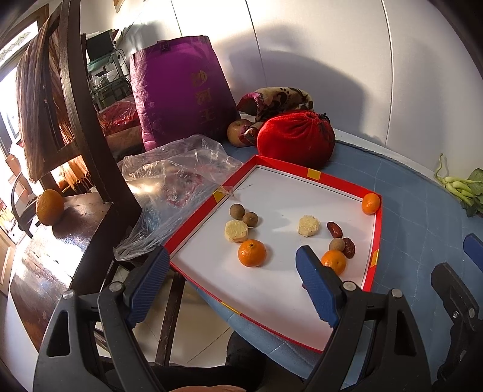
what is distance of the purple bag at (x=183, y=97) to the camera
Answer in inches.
The purple bag at (x=183, y=97) sits about 14.6 in away.
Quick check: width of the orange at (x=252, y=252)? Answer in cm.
I'd put it at 3.5 cm.
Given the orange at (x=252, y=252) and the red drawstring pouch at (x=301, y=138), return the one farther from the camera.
That's the red drawstring pouch.
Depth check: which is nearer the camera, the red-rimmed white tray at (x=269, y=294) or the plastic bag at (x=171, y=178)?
I'd say the red-rimmed white tray.
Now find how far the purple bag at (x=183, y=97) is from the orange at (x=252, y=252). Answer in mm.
Somewhere around 362 mm.
